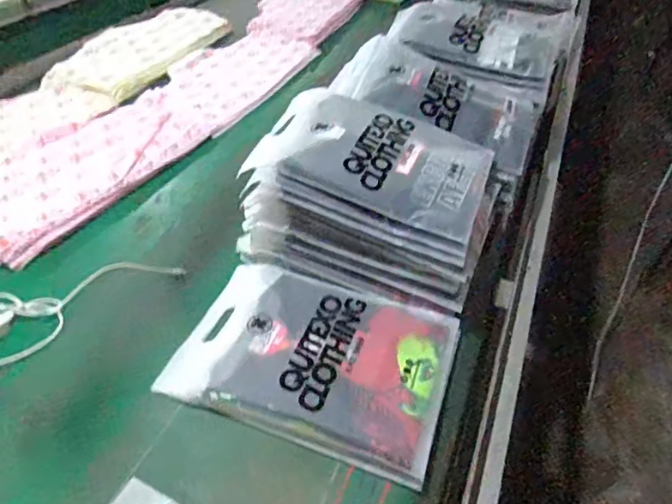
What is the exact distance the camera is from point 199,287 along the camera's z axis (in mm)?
839

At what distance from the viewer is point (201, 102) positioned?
1226mm

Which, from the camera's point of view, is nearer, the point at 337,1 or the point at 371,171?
the point at 371,171

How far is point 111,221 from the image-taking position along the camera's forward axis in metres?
0.941

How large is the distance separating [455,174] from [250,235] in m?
0.335

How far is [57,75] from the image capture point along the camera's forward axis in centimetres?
131.9

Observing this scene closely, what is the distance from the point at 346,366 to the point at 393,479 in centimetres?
14.8

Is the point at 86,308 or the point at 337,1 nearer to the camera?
the point at 86,308

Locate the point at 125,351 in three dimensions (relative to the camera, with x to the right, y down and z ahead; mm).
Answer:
(-318, 150, 778)

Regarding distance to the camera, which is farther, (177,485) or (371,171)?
(371,171)

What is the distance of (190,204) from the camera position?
0.986m

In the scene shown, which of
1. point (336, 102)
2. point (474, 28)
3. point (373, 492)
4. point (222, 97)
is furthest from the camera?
point (222, 97)

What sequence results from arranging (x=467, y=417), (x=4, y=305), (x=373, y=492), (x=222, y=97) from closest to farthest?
1. (x=373, y=492)
2. (x=467, y=417)
3. (x=4, y=305)
4. (x=222, y=97)

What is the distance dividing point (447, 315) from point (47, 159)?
32.34 inches

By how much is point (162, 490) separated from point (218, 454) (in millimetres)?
71

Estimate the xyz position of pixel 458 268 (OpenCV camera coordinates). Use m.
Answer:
(0.168, 0.023, 0.701)

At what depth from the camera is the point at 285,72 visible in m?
1.370

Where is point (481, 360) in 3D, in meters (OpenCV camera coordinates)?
(0.209, 0.156, 0.734)

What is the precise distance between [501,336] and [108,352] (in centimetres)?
58.9

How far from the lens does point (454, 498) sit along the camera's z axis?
600 millimetres

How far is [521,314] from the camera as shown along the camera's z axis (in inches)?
32.27

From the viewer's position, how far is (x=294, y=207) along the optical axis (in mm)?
763

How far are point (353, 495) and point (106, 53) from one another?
4.396 feet
